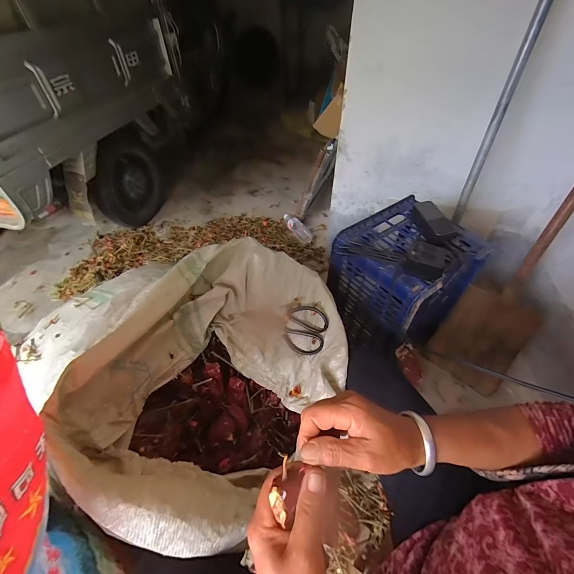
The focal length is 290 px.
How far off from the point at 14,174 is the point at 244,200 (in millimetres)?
970

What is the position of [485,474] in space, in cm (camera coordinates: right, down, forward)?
(21.7, 20.5, 32.0)

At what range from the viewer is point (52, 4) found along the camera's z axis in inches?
36.35

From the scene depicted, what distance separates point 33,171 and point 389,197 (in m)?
1.237

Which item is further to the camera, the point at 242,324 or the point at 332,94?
the point at 332,94

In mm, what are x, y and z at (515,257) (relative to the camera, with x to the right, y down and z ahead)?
(896, -116, 1142)

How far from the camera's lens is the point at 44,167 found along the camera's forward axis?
989 millimetres

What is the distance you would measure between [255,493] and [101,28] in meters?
1.581

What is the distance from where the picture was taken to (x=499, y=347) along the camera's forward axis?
984 millimetres

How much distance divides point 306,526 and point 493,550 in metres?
0.161

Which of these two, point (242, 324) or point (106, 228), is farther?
point (106, 228)

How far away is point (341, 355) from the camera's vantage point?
0.623 metres

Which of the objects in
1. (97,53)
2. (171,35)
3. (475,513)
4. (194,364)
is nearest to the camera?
(475,513)

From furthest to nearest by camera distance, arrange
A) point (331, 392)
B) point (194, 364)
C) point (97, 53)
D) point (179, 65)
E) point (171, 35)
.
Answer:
point (179, 65), point (171, 35), point (97, 53), point (194, 364), point (331, 392)

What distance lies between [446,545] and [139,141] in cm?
171.7

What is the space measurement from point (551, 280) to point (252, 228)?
1192mm

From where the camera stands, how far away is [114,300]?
2.274 ft

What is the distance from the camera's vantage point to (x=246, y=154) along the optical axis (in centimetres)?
194.1

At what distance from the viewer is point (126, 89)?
1.248 metres

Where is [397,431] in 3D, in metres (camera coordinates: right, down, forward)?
(0.104, 0.136, 0.275)

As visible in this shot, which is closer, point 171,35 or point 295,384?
point 295,384

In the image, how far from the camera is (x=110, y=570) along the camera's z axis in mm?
520

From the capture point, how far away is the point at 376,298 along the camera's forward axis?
2.563 feet
